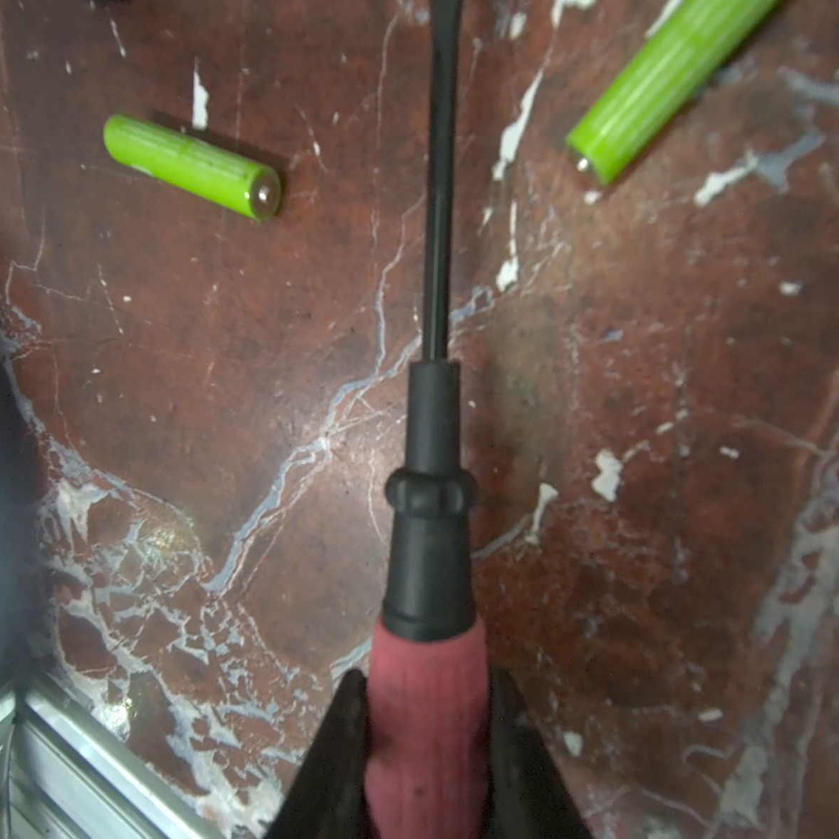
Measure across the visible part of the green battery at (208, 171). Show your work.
Real size: about 4.5 cm
Edges: (103, 129), (280, 200)
Size in the image = sqrt((280 - 103)^2 + (200 - 129)^2) = 191 px
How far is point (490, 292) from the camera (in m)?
0.094
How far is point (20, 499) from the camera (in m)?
0.157
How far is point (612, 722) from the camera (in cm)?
9.8
